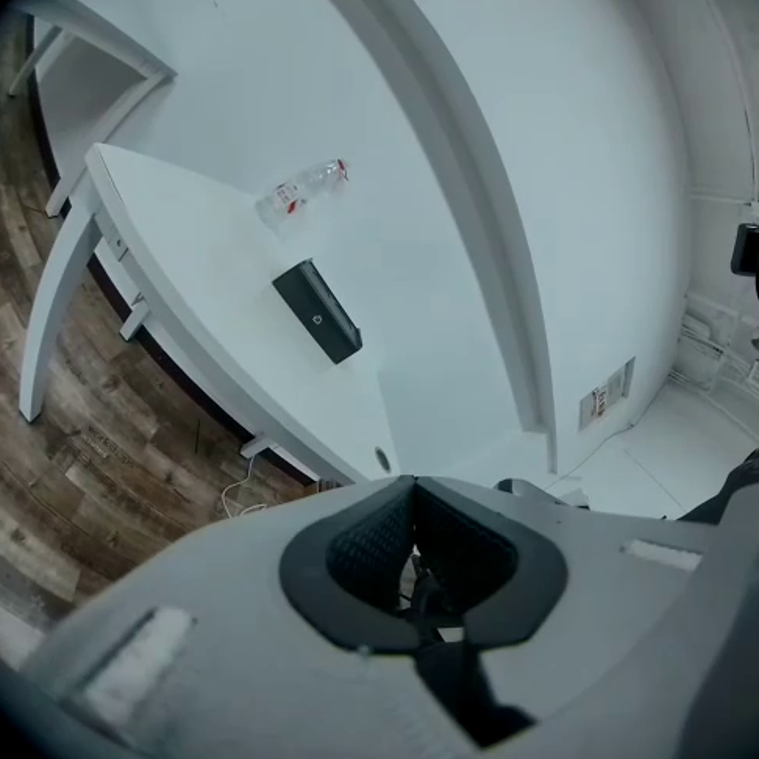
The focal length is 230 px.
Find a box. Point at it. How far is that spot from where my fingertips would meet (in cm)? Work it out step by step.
Where the fingertips would meet: at (424, 473), depth ≈ 11.0 cm
Box: at (317, 310), depth ≈ 48.1 cm
Forward = object depth − fingertip depth = 48.1 − 11.0 = 37.1 cm
Right of the fingertips ≈ -20.1 cm
Down from the fingertips ≈ -17.3 cm
Straight-line distance = √(forward² + right² + down²) = √(37.1² + (-20.1)² + (-17.3)²) = 45.6 cm
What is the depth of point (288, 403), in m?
0.295
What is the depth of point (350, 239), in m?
0.705
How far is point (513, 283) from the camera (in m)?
0.926
